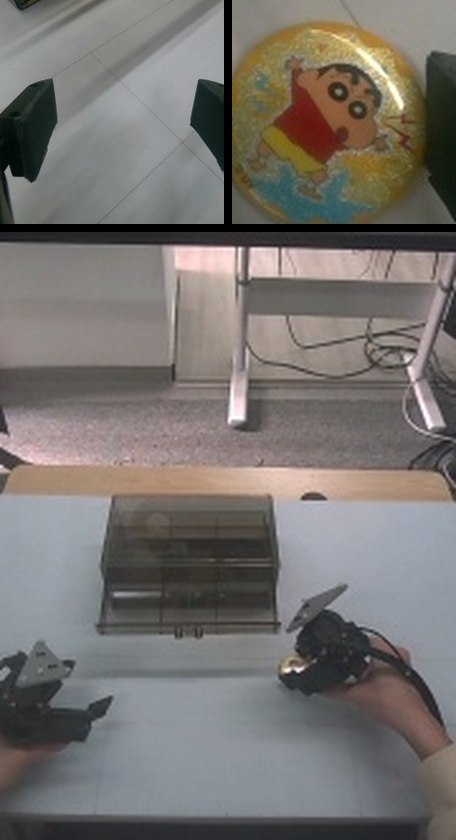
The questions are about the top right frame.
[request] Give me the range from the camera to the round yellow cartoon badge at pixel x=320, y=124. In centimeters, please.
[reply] The round yellow cartoon badge at pixel x=320, y=124 sits about 10.4 cm away.
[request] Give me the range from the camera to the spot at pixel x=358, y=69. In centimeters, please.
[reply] The spot at pixel x=358, y=69 sits about 10.5 cm away.
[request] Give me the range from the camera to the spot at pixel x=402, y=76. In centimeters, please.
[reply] The spot at pixel x=402, y=76 sits about 10.4 cm away.
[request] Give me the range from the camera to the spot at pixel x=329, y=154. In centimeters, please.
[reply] The spot at pixel x=329, y=154 sits about 10.4 cm away.
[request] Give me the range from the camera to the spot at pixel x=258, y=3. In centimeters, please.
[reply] The spot at pixel x=258, y=3 sits about 11.2 cm away.
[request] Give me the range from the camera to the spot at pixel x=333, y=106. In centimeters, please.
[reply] The spot at pixel x=333, y=106 sits about 10.4 cm away.
